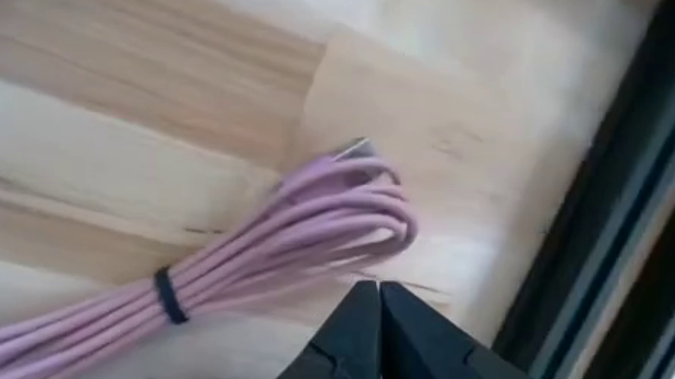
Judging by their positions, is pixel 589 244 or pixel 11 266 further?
pixel 589 244

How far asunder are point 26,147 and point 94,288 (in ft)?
0.134

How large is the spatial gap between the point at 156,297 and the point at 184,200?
0.028 m

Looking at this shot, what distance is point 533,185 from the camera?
0.169 metres

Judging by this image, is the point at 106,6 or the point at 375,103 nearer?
the point at 106,6

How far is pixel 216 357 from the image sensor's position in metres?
0.150

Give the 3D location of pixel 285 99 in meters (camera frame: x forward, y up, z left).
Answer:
(0.137, 0.025, 0.014)

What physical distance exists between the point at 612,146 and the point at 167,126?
0.460 ft

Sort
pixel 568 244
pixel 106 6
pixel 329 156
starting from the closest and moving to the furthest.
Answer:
1. pixel 106 6
2. pixel 329 156
3. pixel 568 244

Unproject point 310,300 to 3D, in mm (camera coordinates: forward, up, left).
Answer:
(156, -36, 9)

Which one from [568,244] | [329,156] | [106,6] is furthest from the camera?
[568,244]

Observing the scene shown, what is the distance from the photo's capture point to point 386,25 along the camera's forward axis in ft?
0.463

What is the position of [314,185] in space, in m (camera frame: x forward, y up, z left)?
(0.139, 0.001, 0.006)

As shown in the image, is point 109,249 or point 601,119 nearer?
point 109,249

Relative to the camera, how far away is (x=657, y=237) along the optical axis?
192 mm

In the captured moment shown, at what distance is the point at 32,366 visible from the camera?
0.125m

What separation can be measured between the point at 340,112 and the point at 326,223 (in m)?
0.032

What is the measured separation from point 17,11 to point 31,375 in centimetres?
9.0

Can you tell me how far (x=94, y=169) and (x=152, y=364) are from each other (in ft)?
0.199

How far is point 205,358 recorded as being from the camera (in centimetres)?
14.9

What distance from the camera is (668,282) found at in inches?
7.28

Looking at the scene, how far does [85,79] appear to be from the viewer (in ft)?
0.392

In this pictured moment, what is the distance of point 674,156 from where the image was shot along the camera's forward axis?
0.156m
